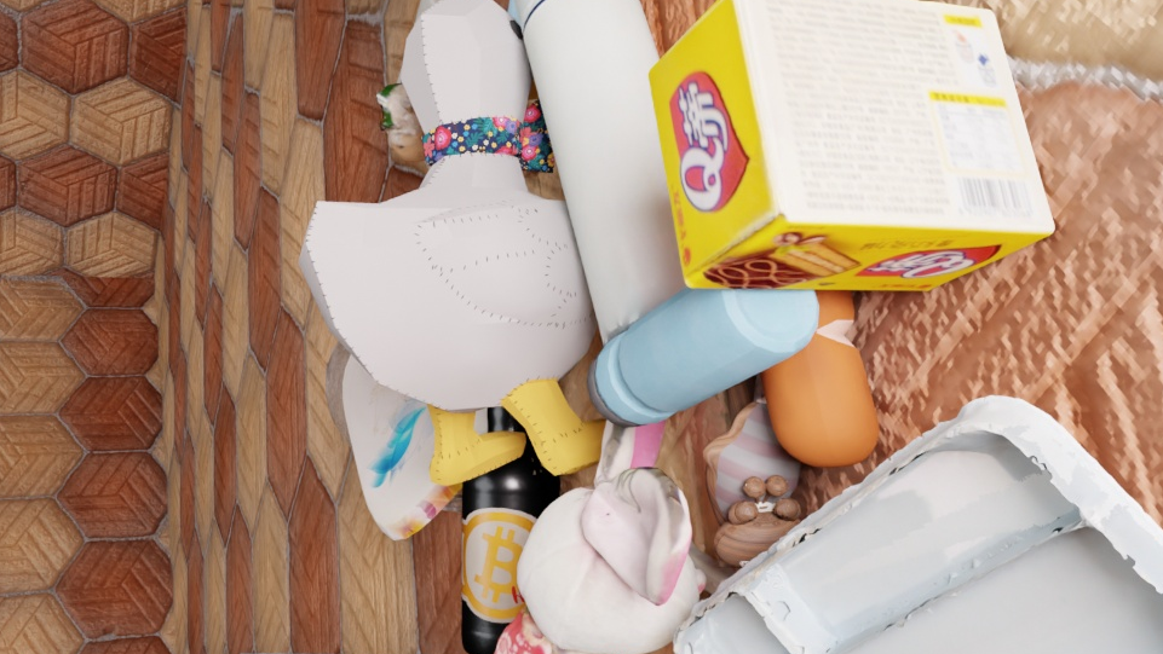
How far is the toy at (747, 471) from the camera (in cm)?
46.2
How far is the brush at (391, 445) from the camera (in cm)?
90.3
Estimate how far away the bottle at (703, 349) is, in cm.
43.3
